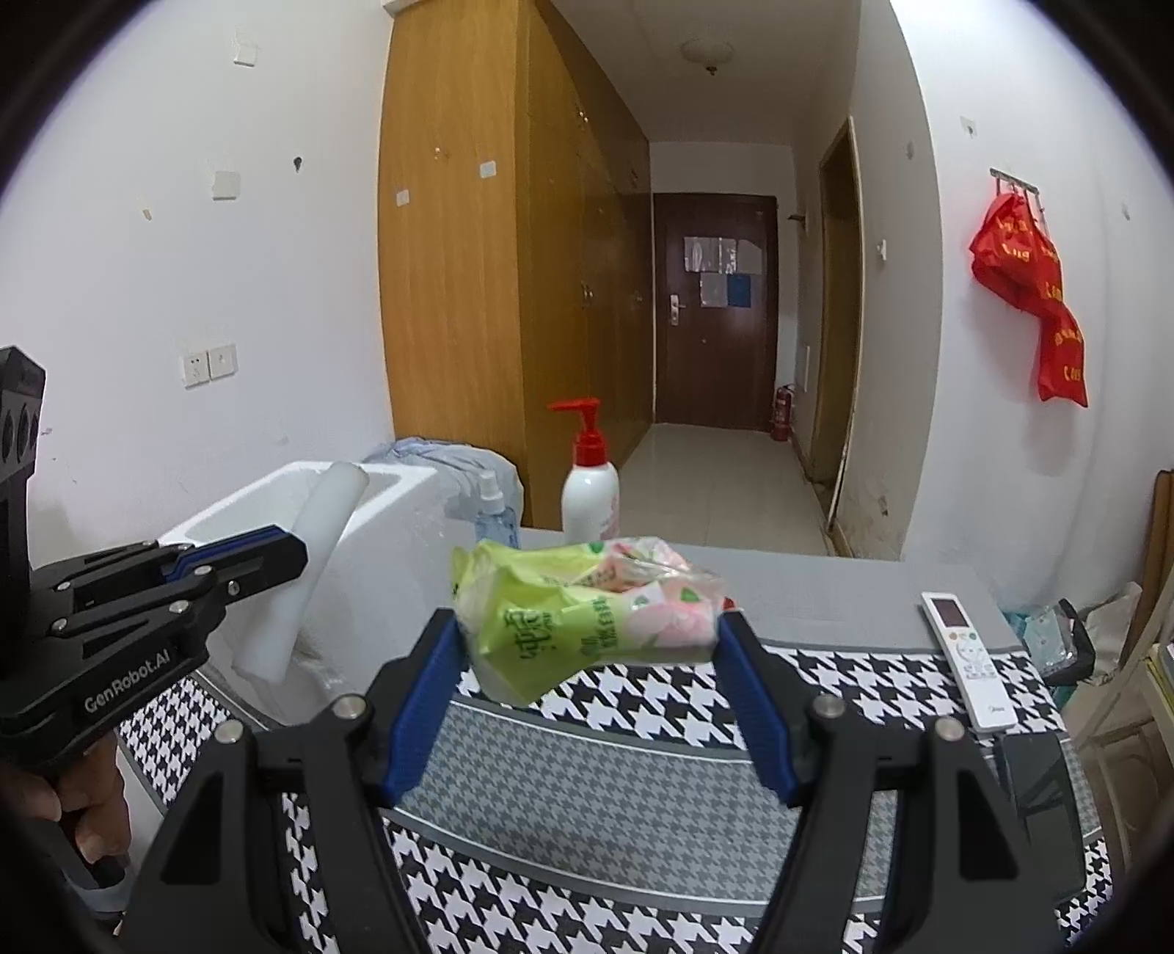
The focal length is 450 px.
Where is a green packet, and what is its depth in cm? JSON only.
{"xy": [540, 617], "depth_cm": 10.2}
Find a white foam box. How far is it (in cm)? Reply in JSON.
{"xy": [385, 577], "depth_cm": 27.3}
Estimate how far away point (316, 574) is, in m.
0.165
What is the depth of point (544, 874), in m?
0.189
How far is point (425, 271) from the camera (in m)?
1.363
